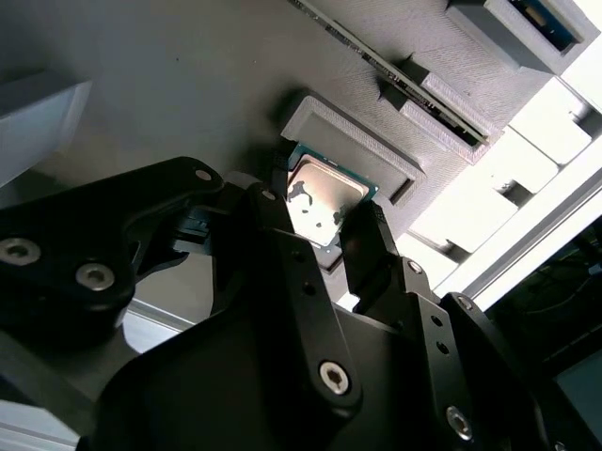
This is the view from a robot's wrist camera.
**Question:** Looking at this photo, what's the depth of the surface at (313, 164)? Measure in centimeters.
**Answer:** About 13.9 centimeters.

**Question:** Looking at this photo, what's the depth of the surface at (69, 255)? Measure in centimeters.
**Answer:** About 6.7 centimeters.

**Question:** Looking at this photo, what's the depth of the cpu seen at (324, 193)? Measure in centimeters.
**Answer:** About 14.5 centimeters.

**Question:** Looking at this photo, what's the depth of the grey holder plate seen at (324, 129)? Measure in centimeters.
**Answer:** About 13.8 centimeters.

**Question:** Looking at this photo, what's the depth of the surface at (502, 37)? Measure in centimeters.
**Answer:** About 11.6 centimeters.

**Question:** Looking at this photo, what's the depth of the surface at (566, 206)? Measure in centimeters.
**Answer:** About 17.6 centimeters.

